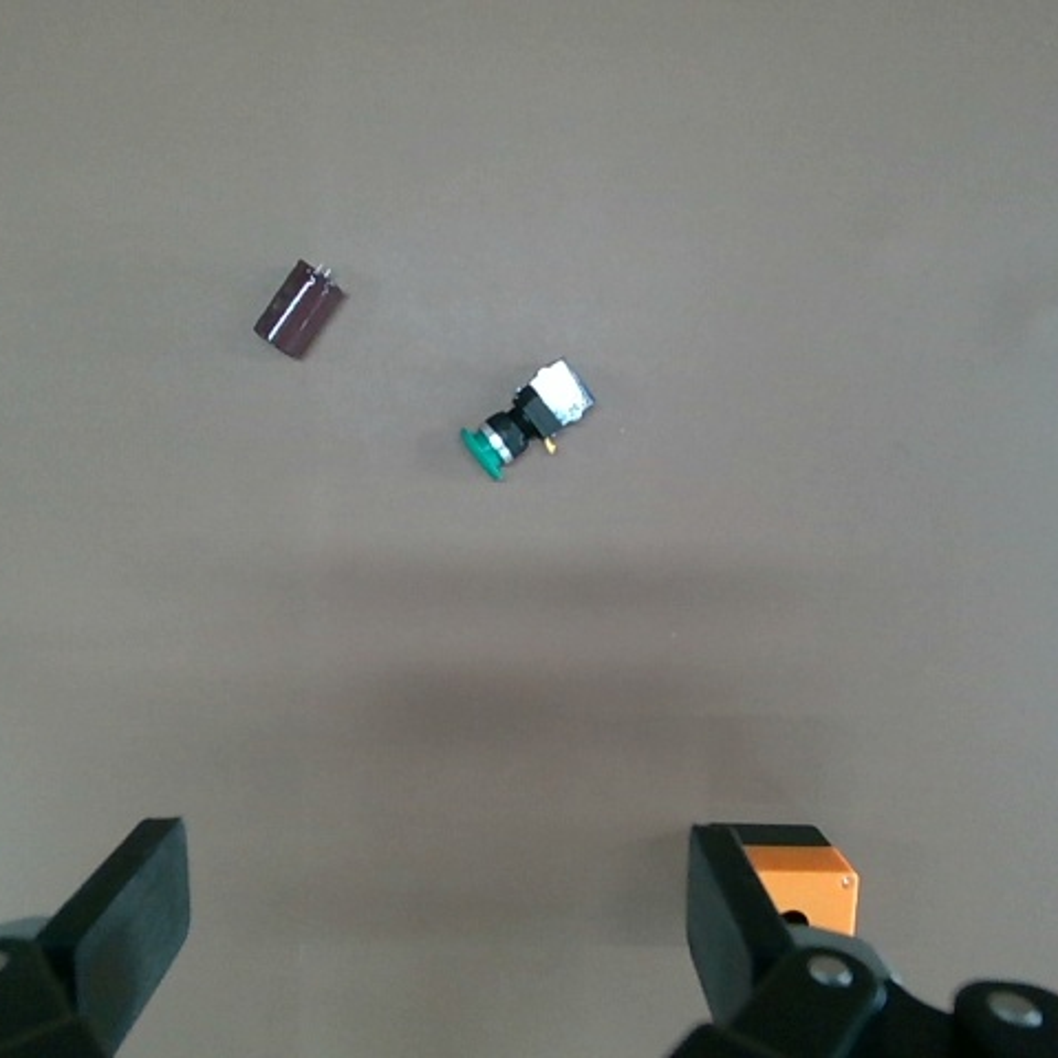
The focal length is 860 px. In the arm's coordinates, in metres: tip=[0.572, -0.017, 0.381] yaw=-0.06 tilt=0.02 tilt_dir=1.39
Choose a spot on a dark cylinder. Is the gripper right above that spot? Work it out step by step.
Dark cylinder: pixel (298, 309)
Spot straight below the gripper: (477, 569)
Offset right in the image ≈ -0.103 m
Offset up in the image ≈ 0.159 m
Image right, in the arm's axes = (cos(yaw), sin(yaw)) = (cos(-0.06), sin(-0.06)) = (0.998, -0.060)
Image up, in the arm's axes = (-sin(yaw), cos(yaw)) = (0.060, 0.998)
Move = offset right × image right + offset up × image up = -0.103 × (0.998, -0.060) + 0.159 × (0.060, 0.998) = (-0.093, 0.165) m
Target = tip + move = (0.572, -0.017) + (-0.093, 0.165) = (0.479, 0.148) m
Length of the move = √((-0.093)² + 0.165²) = 0.189 m
Lined up (within 0.02 m)? 0.189 ≥ 0.02, so no
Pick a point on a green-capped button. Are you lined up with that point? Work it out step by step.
Green-capped button: pixel (525, 422)
Spot straight below the gripper: (477, 569)
Offset right in the image ≈ 0.031 m
Offset up in the image ≈ 0.092 m
Image right, in the arm's axes = (cos(yaw), sin(yaw)) = (cos(-0.06), sin(-0.06)) = (0.998, -0.060)
Image up, in the arm's axes = (-sin(yaw), cos(yaw)) = (0.060, 0.998)
Move = offset right × image right + offset up × image up = 0.031 × (0.998, -0.060) + 0.092 × (0.060, 0.998) = (0.036, 0.090) m
Target = tip + move = (0.572, -0.017) + (0.036, 0.090) = (0.608, 0.073) m
Length of the move = √(0.036² + 0.090²) = 0.097 m
Lined up (within 0.02 m)? 0.097 ≥ 0.02, so no
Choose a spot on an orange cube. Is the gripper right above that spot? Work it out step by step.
Orange cube: pixel (801, 873)
Spot straight below the gripper: (477, 569)
Offset right in the image ≈ 0.194 m
Offset up in the image ≈ -0.182 m
Image right, in the arm's axes = (cos(yaw), sin(yaw)) = (cos(-0.06), sin(-0.06)) = (0.998, -0.060)
Image up, in the arm's axes = (-sin(yaw), cos(yaw)) = (0.060, 0.998)
Move = offset right × image right + offset up × image up = 0.194 × (0.998, -0.060) + (-0.182) × (0.060, 0.998) = (0.183, -0.193) m
Target = tip + move = (0.572, -0.017) + (0.183, -0.193) = (0.755, -0.210) m
Length of the move = √(0.183² + (-0.193)²) = 0.266 m
Lined up (within 0.02 m)? 0.266 ≥ 0.02, so no
